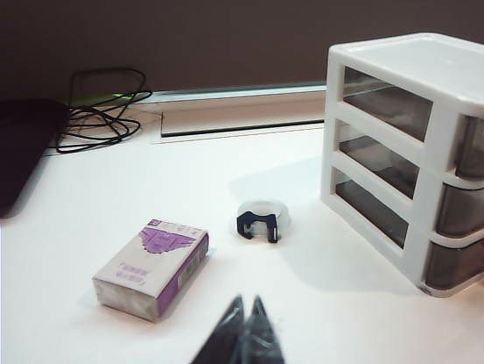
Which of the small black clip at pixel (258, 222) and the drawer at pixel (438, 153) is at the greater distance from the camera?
small black clip
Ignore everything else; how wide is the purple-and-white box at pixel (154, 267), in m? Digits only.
0.055
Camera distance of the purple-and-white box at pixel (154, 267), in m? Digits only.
0.292
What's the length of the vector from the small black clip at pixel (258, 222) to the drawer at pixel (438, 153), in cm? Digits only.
16.9
